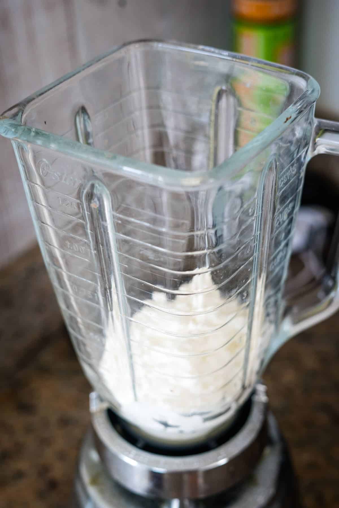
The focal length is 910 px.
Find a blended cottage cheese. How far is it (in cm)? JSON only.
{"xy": [177, 361], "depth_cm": 52.5}
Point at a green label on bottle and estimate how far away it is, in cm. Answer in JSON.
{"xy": [266, 41], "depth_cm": 82.5}
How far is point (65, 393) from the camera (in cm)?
85.6
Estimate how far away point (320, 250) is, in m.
0.941
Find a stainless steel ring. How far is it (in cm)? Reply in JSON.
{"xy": [188, 467], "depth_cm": 56.2}
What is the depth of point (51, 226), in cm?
51.9
